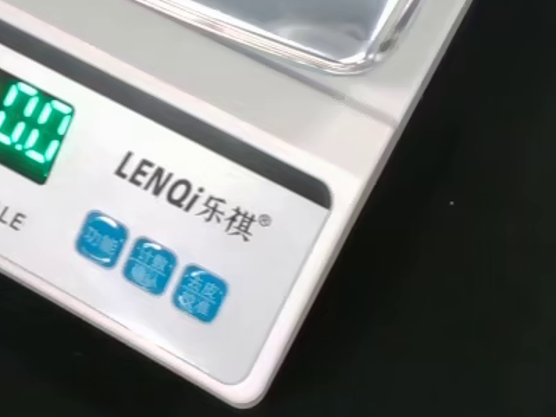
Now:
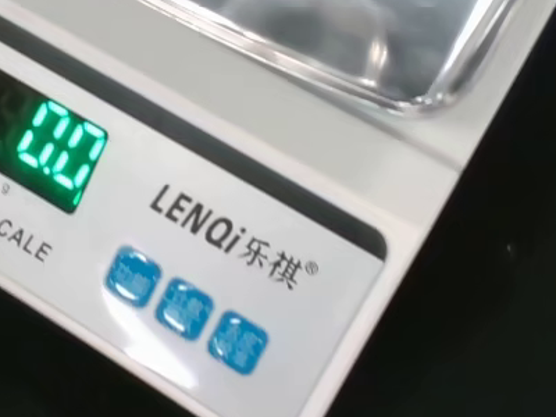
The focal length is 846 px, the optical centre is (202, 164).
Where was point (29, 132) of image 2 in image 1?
[1, 112]
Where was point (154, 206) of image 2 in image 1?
[119, 172]
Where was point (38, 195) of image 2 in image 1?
[11, 169]
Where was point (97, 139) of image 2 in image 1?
[65, 115]
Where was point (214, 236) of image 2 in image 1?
[175, 197]
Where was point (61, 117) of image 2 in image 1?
[31, 96]
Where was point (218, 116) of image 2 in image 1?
[175, 86]
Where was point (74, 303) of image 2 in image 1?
[48, 268]
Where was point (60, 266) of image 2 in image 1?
[33, 233]
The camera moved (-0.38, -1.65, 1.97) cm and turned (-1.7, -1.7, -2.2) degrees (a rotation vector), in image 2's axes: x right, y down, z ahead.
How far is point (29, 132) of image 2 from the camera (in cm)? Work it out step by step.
In image 1: (1, 112)
Lens distortion: small
Without the rotation = (1, 112) rotated by (1.7, 1.7, 2.2) degrees = (29, 80)
Disparity in y = 80 - 132 = -52 px
Pixels from centre = 80 - 164 = -84 px
Depth = (focal length * move down - pixels from centre * move ahead) / disparity = (846 * (-1.65) - (-84) * 1.97) / (-52) = (-1395.9 - (-165.48)) / (-52) = -1230.42 / (-52) = 23.7 cm
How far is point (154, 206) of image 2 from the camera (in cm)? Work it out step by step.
In image 1: (119, 172)
Lens distortion: small
Without the rotation = (119, 172) rotated by (1.7, 1.7, 2.2) degrees = (144, 144)
Disparity in y = 144 - 206 = -62 px
Pixels from centre = 144 - 164 = -20 px
Depth = (focal length * move down - pixels from centre * move ahead) / disparity = (846 * (-1.65) - (-20) * 1.97) / (-62) = (-1395.9 - (-39.4)) / (-62) = -1356.5 / (-62) = 21.9 cm
